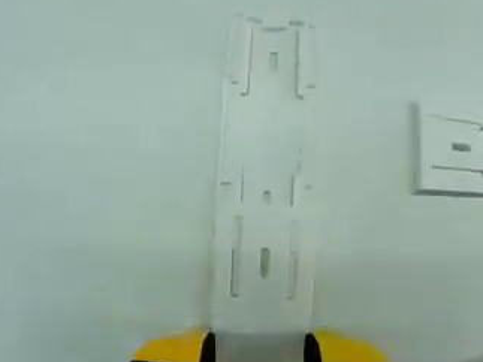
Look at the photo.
### What's the actual width across the white socket holder strip located at (x=263, y=270)? No need to be exact.
Approximately 36 millimetres.

### Find the distance between the white socket holder strip located at (x=263, y=270) and the camera. No need to be exact.
122 millimetres or so.

